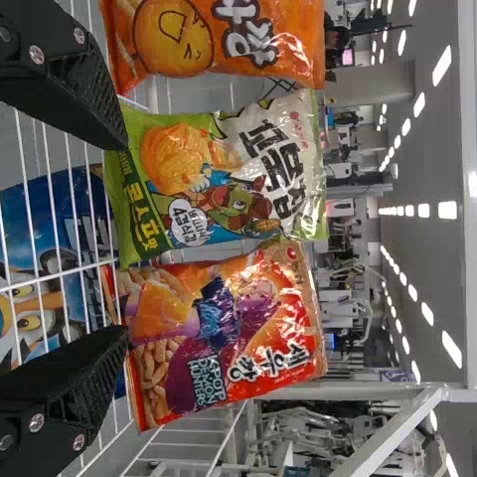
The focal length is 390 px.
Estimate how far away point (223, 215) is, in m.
0.391
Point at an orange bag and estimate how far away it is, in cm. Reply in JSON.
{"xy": [179, 39], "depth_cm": 37.4}
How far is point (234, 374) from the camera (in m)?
0.396
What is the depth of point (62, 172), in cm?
40.4
